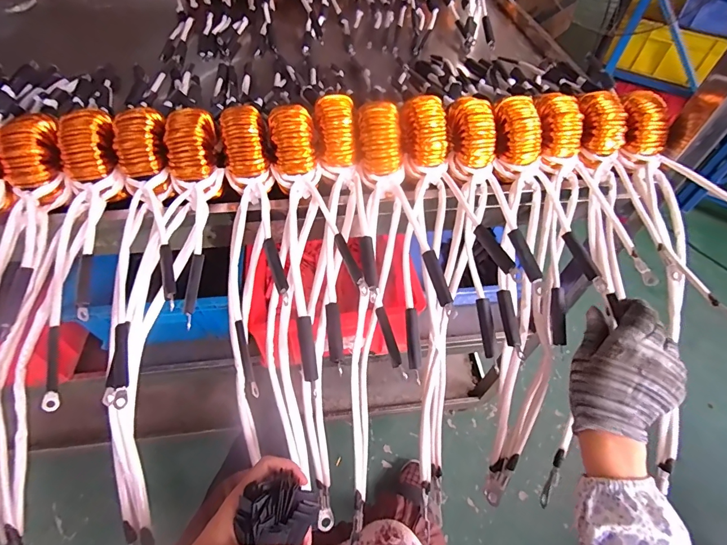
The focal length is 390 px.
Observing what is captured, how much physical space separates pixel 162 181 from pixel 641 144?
1.797ft

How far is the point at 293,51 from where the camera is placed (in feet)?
2.793

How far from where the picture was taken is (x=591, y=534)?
0.317 m

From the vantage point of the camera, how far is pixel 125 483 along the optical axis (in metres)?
0.371

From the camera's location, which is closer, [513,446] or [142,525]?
[142,525]

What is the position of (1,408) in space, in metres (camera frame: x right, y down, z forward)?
(-0.348, 0.131, 0.375)

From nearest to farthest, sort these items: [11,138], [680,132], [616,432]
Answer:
[616,432] < [11,138] < [680,132]

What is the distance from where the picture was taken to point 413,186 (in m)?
0.457

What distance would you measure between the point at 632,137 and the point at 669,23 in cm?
170.6

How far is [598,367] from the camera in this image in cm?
35.3

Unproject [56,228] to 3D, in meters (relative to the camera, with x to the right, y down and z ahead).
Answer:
(-0.320, -0.046, 0.407)

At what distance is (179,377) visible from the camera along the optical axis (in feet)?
3.334

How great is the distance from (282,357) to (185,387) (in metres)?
0.786

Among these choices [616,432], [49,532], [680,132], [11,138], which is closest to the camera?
[616,432]

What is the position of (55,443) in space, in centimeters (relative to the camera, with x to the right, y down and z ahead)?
(-85.9, 47.7, 108.7)

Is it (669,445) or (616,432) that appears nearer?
(616,432)

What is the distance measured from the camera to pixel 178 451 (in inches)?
42.86

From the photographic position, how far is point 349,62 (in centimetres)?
69.5

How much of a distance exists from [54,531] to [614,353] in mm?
1402

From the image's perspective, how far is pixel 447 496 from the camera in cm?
115.3

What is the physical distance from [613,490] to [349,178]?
1.253 feet

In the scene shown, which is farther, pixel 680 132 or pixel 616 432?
pixel 680 132

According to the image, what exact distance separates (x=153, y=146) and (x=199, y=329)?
15.55 inches
